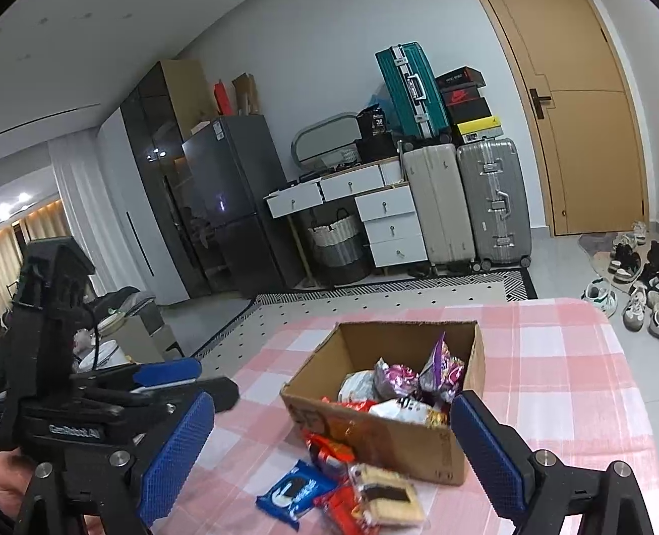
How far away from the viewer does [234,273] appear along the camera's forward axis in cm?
252.0

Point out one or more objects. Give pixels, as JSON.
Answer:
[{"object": "clear-wrapped pale wafer sandwich", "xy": [385, 493]}]

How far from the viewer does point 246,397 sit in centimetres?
50.9

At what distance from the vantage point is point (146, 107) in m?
2.244

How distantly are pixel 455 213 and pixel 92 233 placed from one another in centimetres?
342.3

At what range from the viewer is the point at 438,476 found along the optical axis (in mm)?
229

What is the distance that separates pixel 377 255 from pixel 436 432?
5.764ft

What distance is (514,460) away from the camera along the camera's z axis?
0.200 ft

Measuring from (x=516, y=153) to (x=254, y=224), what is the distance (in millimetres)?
1762

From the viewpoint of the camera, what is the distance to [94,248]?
266.5 cm

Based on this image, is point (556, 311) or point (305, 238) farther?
point (305, 238)

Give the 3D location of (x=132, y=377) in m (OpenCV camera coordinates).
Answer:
(-0.161, 0.083, 0.203)

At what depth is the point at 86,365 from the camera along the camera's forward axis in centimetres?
54.6

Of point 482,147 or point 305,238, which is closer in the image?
point 482,147

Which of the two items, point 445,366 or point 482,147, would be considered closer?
point 445,366

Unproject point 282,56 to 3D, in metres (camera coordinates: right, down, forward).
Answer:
(-0.365, -1.675, 2.003)

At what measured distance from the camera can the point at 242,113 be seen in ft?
7.286

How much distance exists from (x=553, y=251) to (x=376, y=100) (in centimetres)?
146.3
